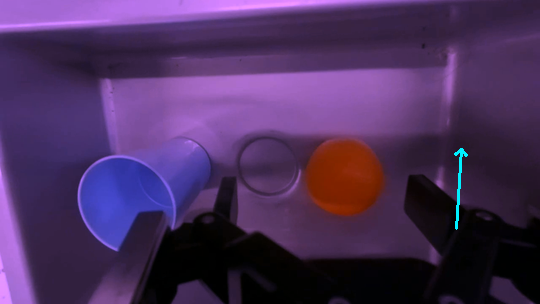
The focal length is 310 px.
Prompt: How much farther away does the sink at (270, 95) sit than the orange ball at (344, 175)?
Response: Depth difference is 37 millimetres.

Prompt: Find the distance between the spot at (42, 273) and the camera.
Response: Close to 168 millimetres.

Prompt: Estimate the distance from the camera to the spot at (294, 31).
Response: Close to 143 millimetres.

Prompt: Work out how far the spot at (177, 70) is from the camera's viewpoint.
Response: The camera is 190 millimetres from the spot at (177, 70).

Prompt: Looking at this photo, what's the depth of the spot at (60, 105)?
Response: Its depth is about 175 millimetres.

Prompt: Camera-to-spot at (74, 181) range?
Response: I'd estimate 186 millimetres.

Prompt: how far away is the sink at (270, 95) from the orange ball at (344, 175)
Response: About 68 millimetres apart.

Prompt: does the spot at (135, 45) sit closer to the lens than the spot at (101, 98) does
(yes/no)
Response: yes

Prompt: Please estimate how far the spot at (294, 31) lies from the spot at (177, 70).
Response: ~82 millimetres

